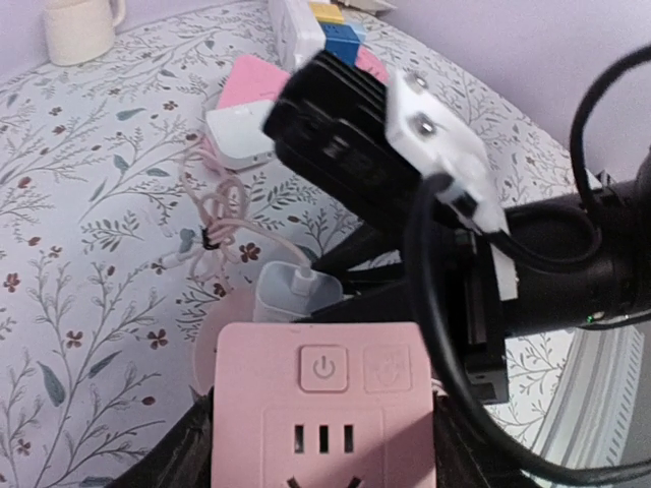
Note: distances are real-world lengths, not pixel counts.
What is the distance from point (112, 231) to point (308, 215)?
0.162m

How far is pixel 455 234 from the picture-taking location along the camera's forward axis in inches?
4.87

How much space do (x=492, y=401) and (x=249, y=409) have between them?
96 mm

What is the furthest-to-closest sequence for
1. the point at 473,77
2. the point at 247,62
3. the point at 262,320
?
1. the point at 473,77
2. the point at 247,62
3. the point at 262,320

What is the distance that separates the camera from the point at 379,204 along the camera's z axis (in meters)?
0.091

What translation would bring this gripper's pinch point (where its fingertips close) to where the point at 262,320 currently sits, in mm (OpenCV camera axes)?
(-30, -11, 76)

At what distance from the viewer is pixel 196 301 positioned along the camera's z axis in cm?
22.6

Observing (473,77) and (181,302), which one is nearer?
(181,302)

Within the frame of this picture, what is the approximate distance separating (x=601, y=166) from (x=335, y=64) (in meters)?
0.697

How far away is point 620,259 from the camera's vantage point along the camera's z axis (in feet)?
0.307

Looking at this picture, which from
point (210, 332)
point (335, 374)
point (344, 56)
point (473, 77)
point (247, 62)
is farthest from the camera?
point (473, 77)

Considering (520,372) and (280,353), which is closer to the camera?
(280,353)

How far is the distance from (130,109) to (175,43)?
162 mm

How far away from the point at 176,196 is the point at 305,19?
24.4 cm

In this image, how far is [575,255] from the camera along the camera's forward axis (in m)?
0.101

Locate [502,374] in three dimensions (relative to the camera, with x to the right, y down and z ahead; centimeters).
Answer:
(5.7, 4.3, 9.4)

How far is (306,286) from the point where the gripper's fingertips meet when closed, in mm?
80

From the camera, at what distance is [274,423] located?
8.0 centimetres

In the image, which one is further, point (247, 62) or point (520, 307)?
point (247, 62)

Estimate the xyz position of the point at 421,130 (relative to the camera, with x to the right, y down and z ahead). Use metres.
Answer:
(0.023, -0.026, 0.077)

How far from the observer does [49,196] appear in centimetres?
23.9

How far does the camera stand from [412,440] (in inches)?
3.10

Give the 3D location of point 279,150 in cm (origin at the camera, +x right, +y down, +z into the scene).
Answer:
(-1.1, -2.2, 8.4)

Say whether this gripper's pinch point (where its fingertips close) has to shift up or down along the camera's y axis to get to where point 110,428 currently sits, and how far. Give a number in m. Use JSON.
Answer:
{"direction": "down", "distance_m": 0.065}

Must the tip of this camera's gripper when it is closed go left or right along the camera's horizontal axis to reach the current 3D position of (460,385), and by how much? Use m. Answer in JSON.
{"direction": "right", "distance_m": 0.025}

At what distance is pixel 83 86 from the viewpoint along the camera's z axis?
0.322 metres
